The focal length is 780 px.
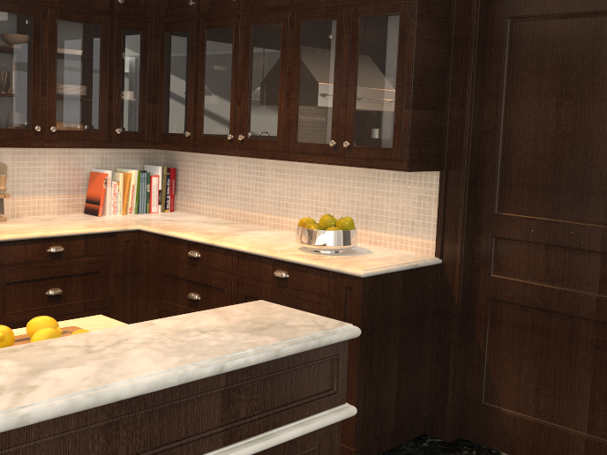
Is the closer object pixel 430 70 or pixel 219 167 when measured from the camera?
pixel 430 70

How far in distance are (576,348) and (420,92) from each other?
136cm

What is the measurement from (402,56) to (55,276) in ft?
7.17

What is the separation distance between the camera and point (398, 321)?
369 cm

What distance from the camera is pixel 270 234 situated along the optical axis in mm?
4391

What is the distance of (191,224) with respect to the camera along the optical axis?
15.4 feet

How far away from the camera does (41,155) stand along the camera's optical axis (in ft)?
15.5

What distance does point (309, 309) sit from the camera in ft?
12.1

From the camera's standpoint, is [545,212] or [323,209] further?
[323,209]

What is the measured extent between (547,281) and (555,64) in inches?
39.1

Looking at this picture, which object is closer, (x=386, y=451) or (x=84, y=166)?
(x=386, y=451)

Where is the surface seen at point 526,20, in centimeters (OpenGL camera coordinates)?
(103, 96, -358)

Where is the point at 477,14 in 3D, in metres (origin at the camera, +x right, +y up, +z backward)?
(0.82, 1.01, -3.64)

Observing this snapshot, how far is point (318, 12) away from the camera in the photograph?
3920mm

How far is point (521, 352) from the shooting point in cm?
372

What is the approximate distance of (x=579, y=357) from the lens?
3.53 meters

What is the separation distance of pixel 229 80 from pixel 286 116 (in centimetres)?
51

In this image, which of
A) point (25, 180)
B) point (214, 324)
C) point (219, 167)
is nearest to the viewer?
point (214, 324)

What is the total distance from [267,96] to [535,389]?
6.65 feet

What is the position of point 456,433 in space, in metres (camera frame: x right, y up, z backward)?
(0.77, -1.03, -3.94)

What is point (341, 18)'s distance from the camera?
3821 millimetres

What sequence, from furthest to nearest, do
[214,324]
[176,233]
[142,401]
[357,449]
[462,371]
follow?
[176,233], [462,371], [357,449], [214,324], [142,401]

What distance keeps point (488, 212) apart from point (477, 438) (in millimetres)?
1124
